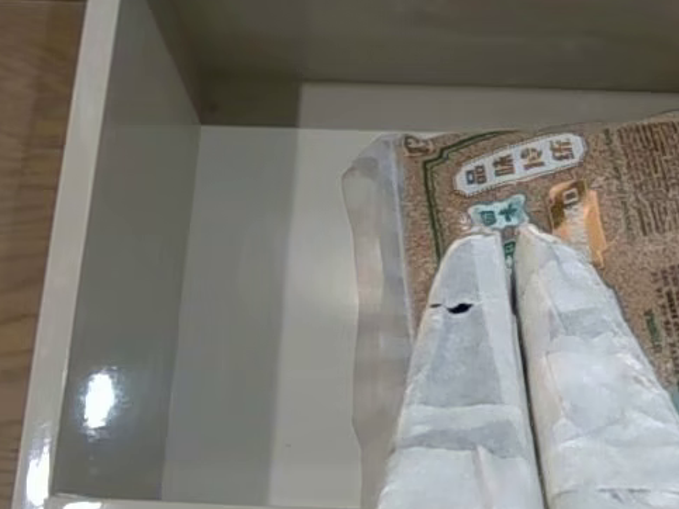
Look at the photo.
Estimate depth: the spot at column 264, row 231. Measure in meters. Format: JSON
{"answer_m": 0.569}

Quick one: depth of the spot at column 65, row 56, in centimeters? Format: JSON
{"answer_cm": 108.4}

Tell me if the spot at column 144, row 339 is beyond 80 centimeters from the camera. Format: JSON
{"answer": false}

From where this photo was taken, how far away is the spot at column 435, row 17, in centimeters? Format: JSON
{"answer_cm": 50.2}

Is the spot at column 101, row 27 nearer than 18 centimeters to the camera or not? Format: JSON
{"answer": false}

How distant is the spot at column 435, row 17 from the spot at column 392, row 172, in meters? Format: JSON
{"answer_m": 0.102}

